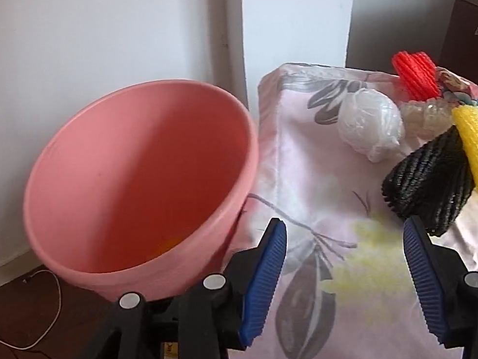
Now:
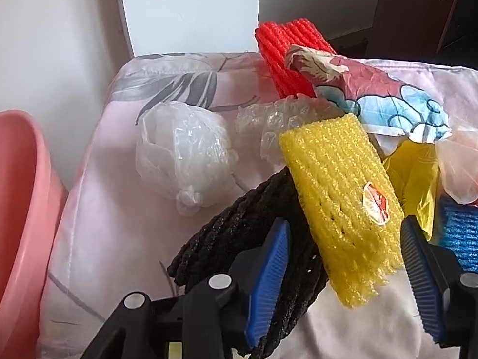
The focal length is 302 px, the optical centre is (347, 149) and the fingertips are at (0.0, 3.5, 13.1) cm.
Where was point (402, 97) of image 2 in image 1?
out of view
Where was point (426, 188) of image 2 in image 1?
out of view
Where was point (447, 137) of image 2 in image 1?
out of view
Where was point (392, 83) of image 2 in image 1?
out of view
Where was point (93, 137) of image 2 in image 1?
[276, 110]
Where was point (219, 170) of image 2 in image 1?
[398, 135]
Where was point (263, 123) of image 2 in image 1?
[423, 110]
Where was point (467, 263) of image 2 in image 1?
out of view
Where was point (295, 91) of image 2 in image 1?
[431, 96]
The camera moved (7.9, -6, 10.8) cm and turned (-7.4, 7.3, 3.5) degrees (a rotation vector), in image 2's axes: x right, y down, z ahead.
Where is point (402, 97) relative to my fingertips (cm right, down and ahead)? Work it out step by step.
In image 1: out of view, so can't triangulate
Depth by eye ≈ 17.3 cm
Right of the camera = (x - centre x) × depth / focal length = (402 - 347) × 17.3 / 302 = 3.2 cm
Down from the camera = (y - centre y) × depth / focal length = (97 - 149) × 17.3 / 302 = -3.0 cm
Offset = (right, down, depth) - fingertips = (3.2, -3.0, 17.3) - (0.0, 3.5, 13.1) = (3.2, -6.5, 4.2) cm
Is that point where the fingertips would close? no
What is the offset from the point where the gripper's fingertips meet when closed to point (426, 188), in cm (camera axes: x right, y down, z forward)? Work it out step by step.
In image 1: out of view, so can't triangulate
Depth by eye ≈ 17.3 cm
Right of the camera ≈ 4.7 cm
Down from the camera ≈ 2.3 cm
Offset = (right, down, depth) - fingertips = (4.7, 2.3, 17.3) - (0.0, 3.5, 13.1) = (4.7, -1.2, 4.2) cm
Is that point where the fingertips would close? no
